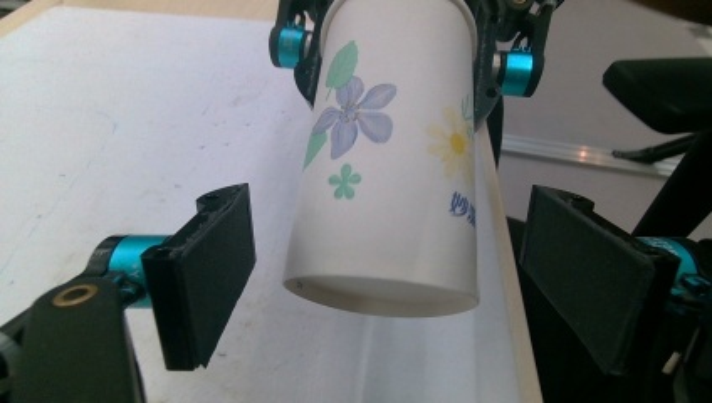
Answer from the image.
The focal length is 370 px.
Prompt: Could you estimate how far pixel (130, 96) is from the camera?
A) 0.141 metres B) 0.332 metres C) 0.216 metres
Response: B

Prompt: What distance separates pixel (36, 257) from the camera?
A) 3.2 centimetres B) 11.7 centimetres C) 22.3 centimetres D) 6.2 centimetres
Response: C

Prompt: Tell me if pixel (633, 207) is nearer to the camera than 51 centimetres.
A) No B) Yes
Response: A

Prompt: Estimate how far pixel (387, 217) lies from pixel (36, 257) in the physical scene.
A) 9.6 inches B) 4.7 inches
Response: A

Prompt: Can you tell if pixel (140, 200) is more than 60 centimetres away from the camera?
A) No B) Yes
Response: A

